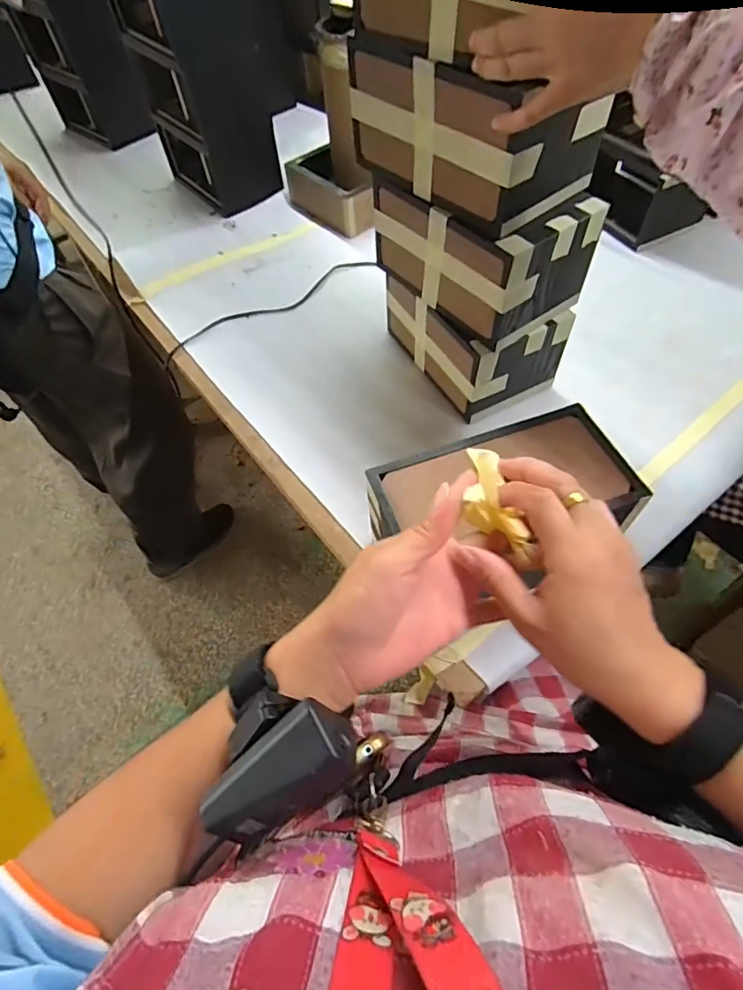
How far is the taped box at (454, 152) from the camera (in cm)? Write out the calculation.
Opposite edges: (350, 102), (594, 169)
True size ~ 24.3 cm
Apparent size = sqrt((594 - 350)**2 + (169 - 102)**2) = 253 px
Focal length ~ 500 px
Distance = focal length * true size / apparent size = 500 * 24.3 / 253 = 48.0 cm
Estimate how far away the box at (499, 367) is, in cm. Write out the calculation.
Opposite edges: (386, 319), (575, 319)
True size ~ 24.4 cm
Apparent size = 575 - 386 = 189 px
Distance = focal length * true size / apparent size = 500 * 24.4 / 189 = 64.6 cm
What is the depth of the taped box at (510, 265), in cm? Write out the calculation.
Opposite edges: (374, 227), (603, 227)
True size ~ 25.4 cm
Apparent size = 603 - 374 = 229 px
Distance = focal length * true size / apparent size = 500 * 25.4 / 229 = 55.5 cm
